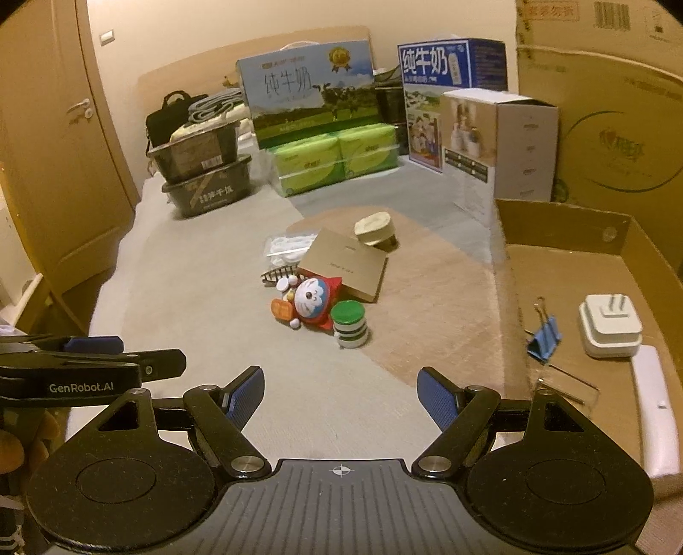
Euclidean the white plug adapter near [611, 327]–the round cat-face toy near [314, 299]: 11 inches
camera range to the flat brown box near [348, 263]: 14 inches
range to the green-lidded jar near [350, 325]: 11 inches
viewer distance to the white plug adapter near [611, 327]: 8 inches
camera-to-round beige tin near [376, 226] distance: 15 inches
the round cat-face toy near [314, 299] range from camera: 11 inches
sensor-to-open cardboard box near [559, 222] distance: 13 inches
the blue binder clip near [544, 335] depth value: 9 inches
